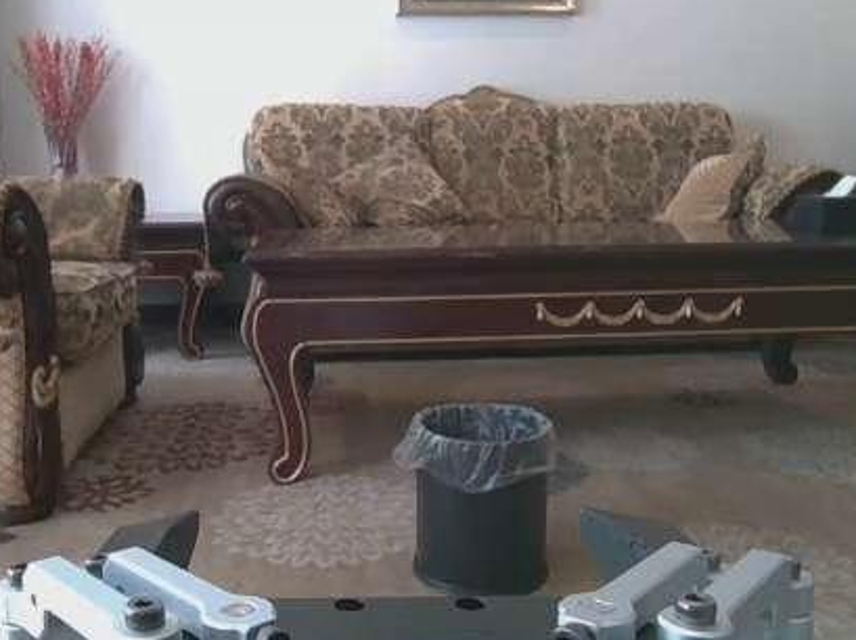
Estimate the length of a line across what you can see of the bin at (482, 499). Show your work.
True size ≈ 20.8 cm
Opposite edges: (415, 499), (547, 499)
Size in the image = 547 - 415 = 132 px
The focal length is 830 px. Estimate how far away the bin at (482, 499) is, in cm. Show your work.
Depth = focal length * true size / size in the image = 830 * 20.8 / 132 = 130.8 cm
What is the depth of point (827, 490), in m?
1.706
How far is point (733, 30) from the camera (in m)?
3.671
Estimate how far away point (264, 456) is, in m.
1.980
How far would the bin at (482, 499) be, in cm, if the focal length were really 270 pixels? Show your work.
Depth = focal length * true size / size in the image = 270 * 20.8 / 132 = 42.5 cm
